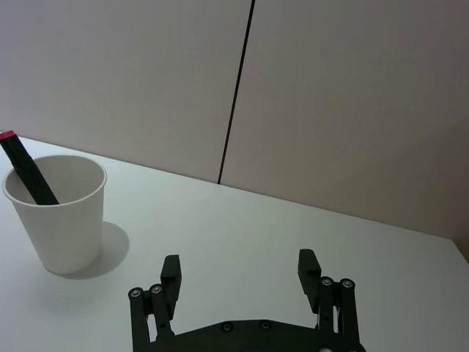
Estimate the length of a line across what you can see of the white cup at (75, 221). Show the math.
Actual size ≈ 12.8 cm
Opposite edges: (41, 157), (95, 257)
Size in pixels = sqrt((95 - 41)^2 + (257 - 157)^2) = 114 px
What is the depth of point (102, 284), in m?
0.327
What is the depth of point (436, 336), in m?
0.359
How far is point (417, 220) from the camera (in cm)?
49.9
